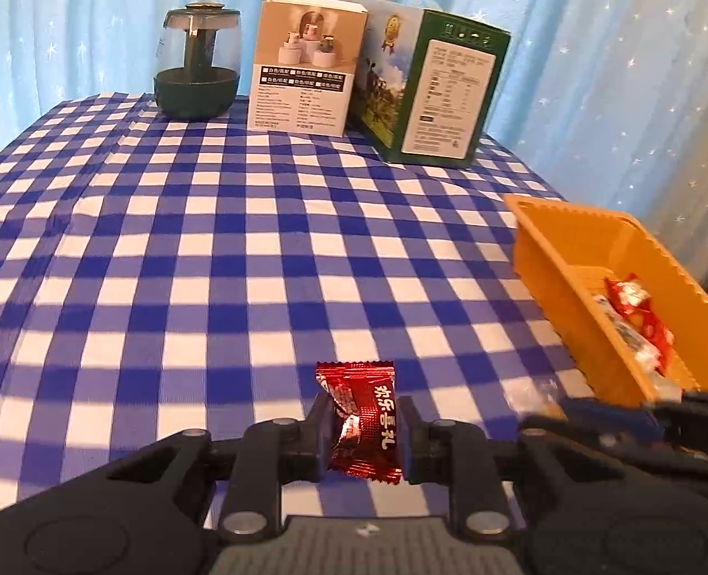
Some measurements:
Hey, which is nearer the camera, the blue-and-white checked cloth at (211, 263) or the surface at (214, 100)? The blue-and-white checked cloth at (211, 263).
Given 280 mm, is the crinkly red foil candy at (360, 419) nearer the camera than that? Write 1 for yes and 0 for no. 1
camera to the surface at (102, 337) distance pls
A rough figure will do. ~232 mm.
In this picture, how far from the camera is the surface at (421, 38)? A rough figure will do. ~396 mm.
How much distance separates the camera from the surface at (272, 135)? A rough figure will do. ~506 mm.
What is the true 3D distance from the blue-and-white checked cloth at (211, 263) to the crinkly red foil candy at (360, 419)? A rough figure will do. ~203 mm.
